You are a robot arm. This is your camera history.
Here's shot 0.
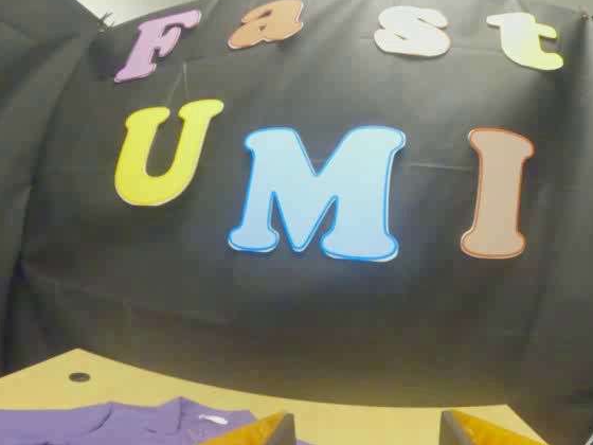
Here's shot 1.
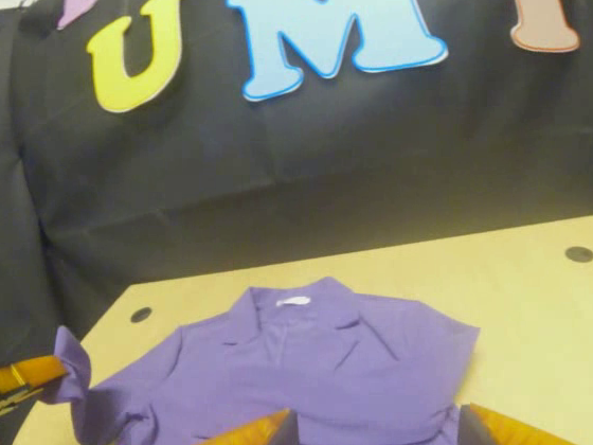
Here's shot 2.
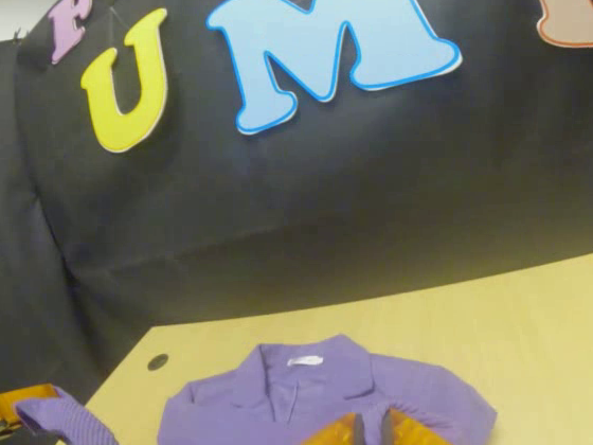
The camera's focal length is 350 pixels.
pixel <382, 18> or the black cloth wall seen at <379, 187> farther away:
the black cloth wall seen at <379, 187>
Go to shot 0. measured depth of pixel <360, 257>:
24.6 in
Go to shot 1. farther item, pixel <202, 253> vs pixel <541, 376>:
pixel <202, 253>
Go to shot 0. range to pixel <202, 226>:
27.5 in
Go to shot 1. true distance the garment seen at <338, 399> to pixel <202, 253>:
20.7 in
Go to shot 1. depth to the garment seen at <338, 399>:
11.8 in
